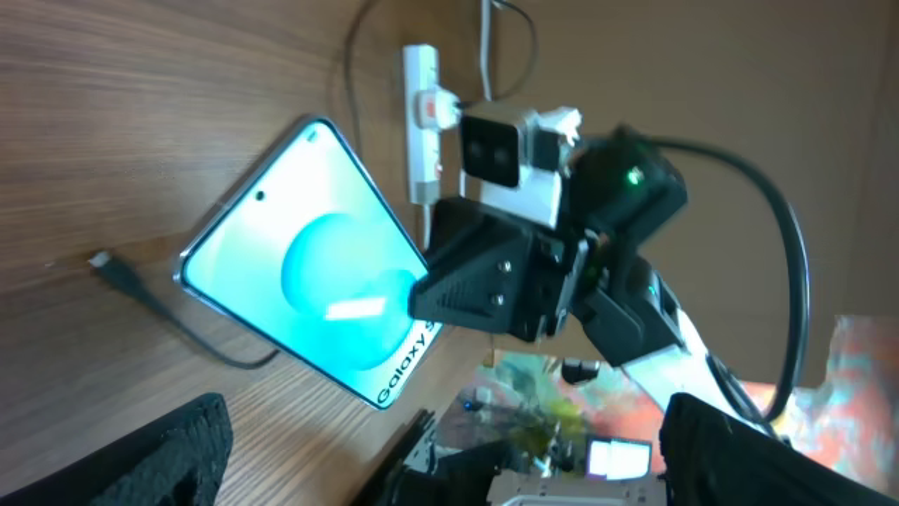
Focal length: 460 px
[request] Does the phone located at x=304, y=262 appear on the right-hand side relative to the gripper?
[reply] no
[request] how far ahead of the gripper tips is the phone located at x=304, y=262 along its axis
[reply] 7.0 centimetres
